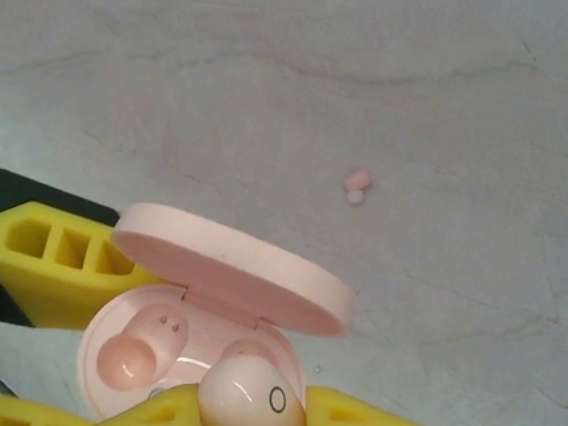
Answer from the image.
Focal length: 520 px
Q: The table at (423, 36) is how far from the camera? (Unit: centimeters) Roughly is fine.
A: approx. 42 cm
Q: Out of point (208, 319) and point (295, 404), which is closer in?
A: point (295, 404)
Q: what depth is point (200, 165) at
(Unit: centimeters) Roughly is fine.
A: approx. 43 cm
Q: Point (113, 73) is how far from the camera? (Unit: centimeters) Roughly is fine.
A: approx. 46 cm
Q: From this vantage point, how far off is point (142, 232)? (Unit: centimeters) Roughly is fine.
A: approx. 11 cm
Q: Quick one: point (169, 424) or point (558, 213), which is farther out from the camera?
A: point (558, 213)
Q: how far is it point (558, 213) to point (295, 404)
(Unit: centimeters) Roughly is fine.
A: approx. 34 cm
